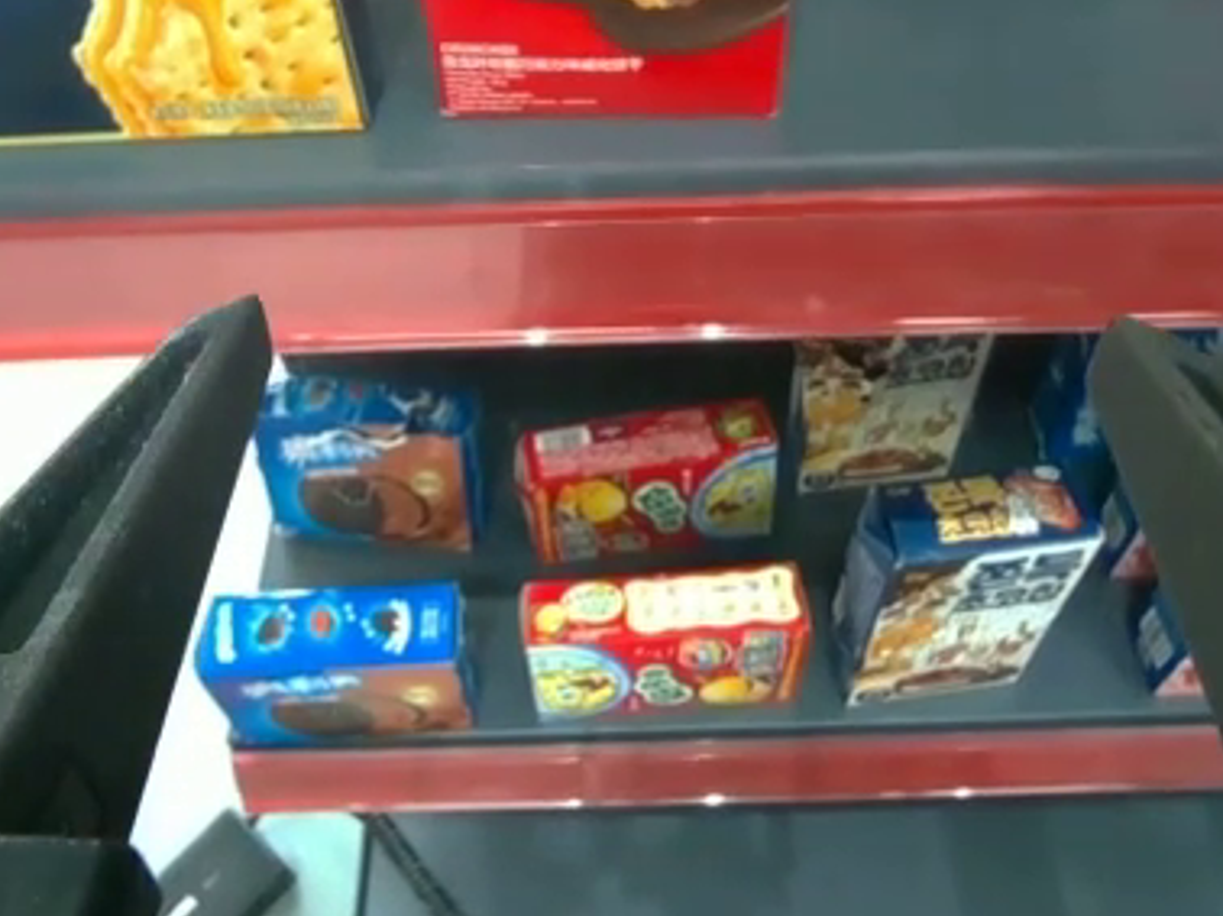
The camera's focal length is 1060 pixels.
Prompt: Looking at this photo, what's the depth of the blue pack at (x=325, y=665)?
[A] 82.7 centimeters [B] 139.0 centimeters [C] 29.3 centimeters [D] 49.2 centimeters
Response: [D]

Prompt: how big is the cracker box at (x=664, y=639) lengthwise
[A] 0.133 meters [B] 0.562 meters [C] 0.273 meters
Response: [A]

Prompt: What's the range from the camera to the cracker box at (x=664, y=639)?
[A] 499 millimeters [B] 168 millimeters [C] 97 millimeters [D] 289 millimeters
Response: [A]

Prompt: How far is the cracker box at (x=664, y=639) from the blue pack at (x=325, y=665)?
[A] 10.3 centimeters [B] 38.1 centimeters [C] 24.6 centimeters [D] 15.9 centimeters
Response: [D]

